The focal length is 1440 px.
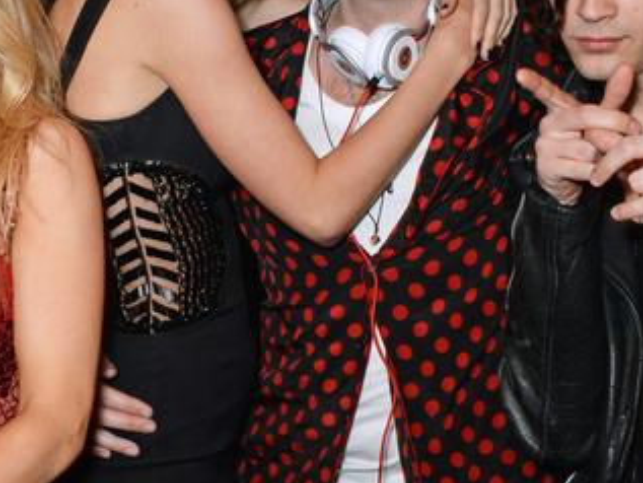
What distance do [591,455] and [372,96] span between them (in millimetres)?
574

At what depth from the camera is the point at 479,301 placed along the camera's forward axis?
6.50 ft

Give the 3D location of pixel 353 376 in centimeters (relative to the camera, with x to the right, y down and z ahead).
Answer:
(4, 18, 197)

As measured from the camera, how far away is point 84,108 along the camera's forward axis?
1905mm

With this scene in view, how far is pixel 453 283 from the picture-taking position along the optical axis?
197 cm

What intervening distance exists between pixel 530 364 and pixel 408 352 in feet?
0.54

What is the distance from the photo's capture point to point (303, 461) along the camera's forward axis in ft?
6.56

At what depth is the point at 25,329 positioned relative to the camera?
1.60 m

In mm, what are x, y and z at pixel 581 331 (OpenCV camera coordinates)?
(317, 110, 1815)

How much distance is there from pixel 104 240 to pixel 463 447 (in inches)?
22.3

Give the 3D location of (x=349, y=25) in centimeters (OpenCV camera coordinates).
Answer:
(4, -31, 209)

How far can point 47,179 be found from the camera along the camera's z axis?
1.64 m

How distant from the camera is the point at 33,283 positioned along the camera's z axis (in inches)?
63.1

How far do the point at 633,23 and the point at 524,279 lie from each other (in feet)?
1.12

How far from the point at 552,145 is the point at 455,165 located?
29cm

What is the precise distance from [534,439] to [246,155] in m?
0.52

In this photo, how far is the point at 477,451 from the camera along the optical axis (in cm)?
200

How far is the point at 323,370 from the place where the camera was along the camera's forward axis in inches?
78.0
